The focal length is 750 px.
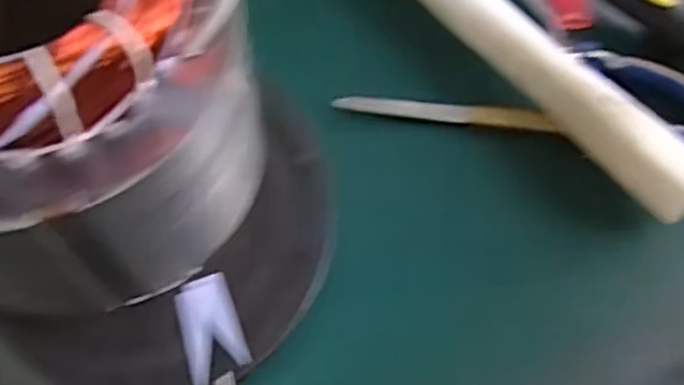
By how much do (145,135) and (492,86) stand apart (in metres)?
0.213

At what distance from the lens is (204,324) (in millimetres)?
342

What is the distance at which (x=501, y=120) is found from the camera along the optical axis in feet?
1.305

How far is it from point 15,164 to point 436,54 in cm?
24.5

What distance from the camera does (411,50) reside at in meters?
0.414

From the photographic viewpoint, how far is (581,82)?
36.9 centimetres

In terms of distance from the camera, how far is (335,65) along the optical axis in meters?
0.406

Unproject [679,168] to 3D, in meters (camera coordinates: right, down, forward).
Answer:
(0.159, -0.011, 0.345)

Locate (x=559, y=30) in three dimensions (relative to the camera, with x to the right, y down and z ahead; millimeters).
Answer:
(126, -94, 427)

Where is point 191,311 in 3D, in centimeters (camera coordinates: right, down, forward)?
(-6.9, 5.4, 34.4)

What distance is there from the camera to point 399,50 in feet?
1.357

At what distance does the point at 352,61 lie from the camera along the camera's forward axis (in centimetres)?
40.9

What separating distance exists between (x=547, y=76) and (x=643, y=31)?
81mm

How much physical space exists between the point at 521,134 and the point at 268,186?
140 millimetres

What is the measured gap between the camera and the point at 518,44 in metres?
0.384

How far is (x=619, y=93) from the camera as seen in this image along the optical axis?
363 mm
